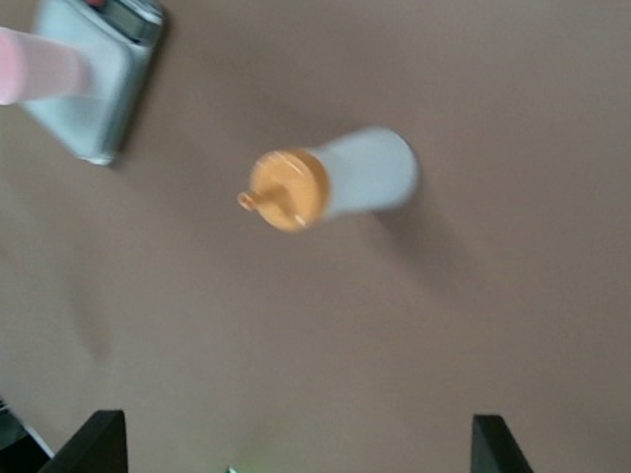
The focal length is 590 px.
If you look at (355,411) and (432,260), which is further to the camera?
(355,411)

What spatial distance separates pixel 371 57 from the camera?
0.51 metres

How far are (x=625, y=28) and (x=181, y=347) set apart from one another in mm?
568

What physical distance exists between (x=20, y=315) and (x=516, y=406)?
2.316 ft

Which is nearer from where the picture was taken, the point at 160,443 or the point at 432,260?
the point at 432,260

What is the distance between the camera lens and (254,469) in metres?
0.69

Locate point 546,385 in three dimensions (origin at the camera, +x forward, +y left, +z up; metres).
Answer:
(0.494, -0.196, -0.126)

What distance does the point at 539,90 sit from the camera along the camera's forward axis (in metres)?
0.45

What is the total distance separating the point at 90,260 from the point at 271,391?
30.1cm

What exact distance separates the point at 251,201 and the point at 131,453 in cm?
56.8

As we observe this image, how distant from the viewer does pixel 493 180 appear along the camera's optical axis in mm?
481

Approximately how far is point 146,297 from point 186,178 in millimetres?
168

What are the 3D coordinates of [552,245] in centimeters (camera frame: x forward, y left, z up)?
(46.7, -19.2, -0.7)

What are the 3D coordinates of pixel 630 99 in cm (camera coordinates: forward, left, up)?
(41.6, -23.1, 10.1)

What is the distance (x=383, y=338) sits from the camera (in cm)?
56.8

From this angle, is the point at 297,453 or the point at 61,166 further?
the point at 61,166

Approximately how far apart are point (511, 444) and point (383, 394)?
1.522 feet

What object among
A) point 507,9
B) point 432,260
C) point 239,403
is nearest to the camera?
point 507,9

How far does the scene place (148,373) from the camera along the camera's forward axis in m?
0.76

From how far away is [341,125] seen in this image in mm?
544

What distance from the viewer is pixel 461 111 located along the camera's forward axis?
0.48 m

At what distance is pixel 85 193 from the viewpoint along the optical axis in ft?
2.46

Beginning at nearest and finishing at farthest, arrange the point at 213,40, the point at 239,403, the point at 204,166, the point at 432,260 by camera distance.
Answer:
the point at 432,260 → the point at 213,40 → the point at 204,166 → the point at 239,403
